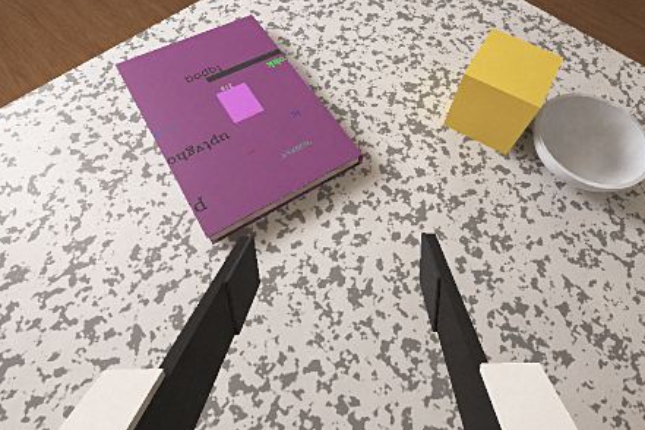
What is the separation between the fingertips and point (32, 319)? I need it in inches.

~7.9 in

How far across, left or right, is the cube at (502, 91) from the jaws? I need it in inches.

right by 4.2 in

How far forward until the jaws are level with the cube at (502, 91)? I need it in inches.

~4.7 in

